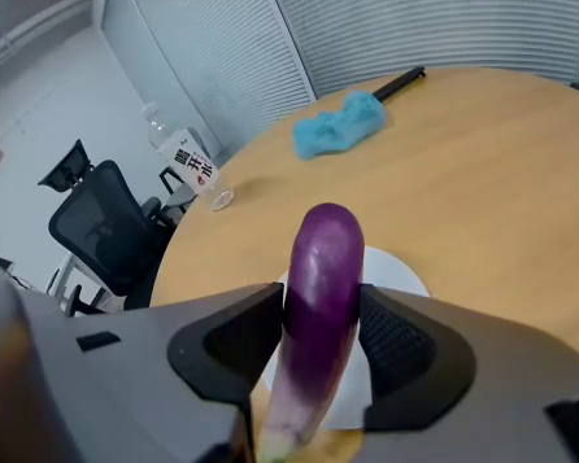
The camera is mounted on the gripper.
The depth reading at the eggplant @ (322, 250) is one hundred four millimetres.
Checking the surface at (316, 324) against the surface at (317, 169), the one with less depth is the surface at (316, 324).
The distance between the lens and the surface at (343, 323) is one hundred four millimetres.
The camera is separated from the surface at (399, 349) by sixty-eight millimetres.
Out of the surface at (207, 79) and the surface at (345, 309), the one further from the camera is the surface at (207, 79).
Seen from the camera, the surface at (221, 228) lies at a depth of three hundred fifty-four millimetres.
